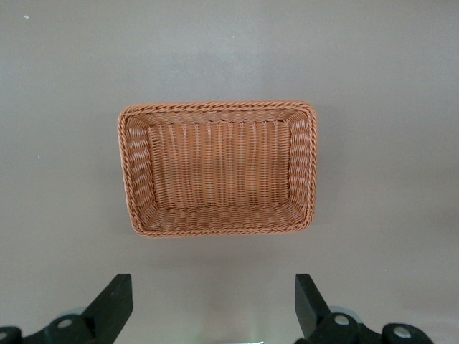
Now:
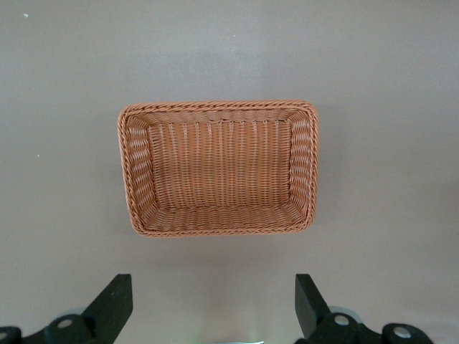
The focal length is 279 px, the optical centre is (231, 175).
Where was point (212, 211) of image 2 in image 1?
[212, 212]
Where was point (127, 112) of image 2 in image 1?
[127, 113]
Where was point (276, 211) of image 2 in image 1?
[275, 211]
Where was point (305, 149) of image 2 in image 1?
[304, 149]
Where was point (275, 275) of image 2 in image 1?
[274, 275]
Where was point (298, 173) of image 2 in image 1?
[297, 173]
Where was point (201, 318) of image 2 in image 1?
[201, 318]
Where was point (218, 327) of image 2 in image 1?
[218, 327]
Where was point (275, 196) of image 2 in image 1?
[275, 196]
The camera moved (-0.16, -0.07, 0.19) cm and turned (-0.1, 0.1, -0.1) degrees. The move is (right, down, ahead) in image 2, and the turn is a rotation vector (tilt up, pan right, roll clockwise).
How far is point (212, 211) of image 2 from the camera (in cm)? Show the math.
In image 1: (212, 212)
Lens distortion: small
Corrected for the turn = (212, 212) rotated by (0.1, -0.1, 0.1) degrees = (211, 211)
Shift in x = 211 - 212 = -1 px, too small to triangulate
Depth by eye ~ 56.0 cm
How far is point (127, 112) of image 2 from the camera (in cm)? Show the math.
In image 1: (127, 113)
Lens distortion: small
Corrected for the turn = (127, 113) rotated by (0.1, -0.1, 0.1) degrees = (127, 112)
Shift in x = 127 - 127 = 0 px, too small to triangulate
Depth by eye ~ 45.9 cm
